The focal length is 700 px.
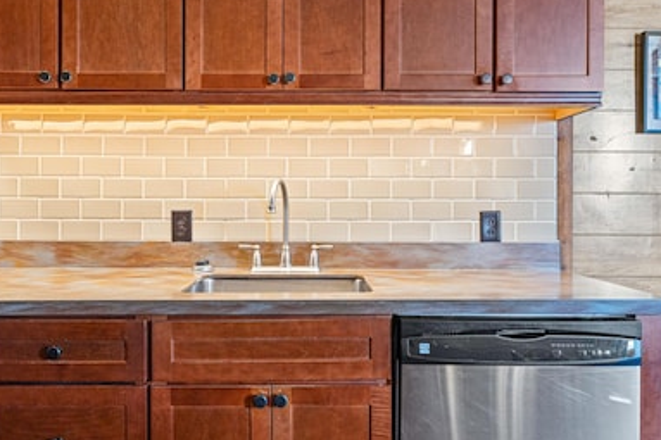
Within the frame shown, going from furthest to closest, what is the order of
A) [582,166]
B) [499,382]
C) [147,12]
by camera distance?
[582,166] > [147,12] > [499,382]

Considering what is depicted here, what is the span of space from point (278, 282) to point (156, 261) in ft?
1.48

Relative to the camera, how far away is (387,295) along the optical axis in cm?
180

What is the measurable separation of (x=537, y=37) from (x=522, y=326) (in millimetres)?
907

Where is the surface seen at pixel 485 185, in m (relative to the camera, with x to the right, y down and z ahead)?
(0.55, -0.12, 2.49)

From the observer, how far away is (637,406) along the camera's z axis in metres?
1.74

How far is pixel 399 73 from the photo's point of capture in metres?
2.12

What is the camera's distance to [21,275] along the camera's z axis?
2.19 meters

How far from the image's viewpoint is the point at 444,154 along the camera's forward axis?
248 centimetres

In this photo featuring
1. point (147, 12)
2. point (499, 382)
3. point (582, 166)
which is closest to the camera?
point (499, 382)

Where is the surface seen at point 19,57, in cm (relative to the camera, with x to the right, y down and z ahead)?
(-93, -48, 209)

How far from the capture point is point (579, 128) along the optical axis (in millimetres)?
2487

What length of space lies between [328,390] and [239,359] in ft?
0.79

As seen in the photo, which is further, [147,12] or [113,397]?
[147,12]

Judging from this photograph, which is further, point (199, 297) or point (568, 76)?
point (568, 76)

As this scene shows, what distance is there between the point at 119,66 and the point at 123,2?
19cm

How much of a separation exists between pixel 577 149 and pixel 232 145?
1.21m

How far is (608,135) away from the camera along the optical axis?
8.20ft

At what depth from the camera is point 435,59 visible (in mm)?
2118

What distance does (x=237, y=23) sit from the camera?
210 cm

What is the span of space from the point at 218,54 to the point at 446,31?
2.25ft

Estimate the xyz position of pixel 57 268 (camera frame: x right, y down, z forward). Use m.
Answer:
(-0.94, 0.17, 2.39)

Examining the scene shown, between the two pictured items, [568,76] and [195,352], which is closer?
[195,352]
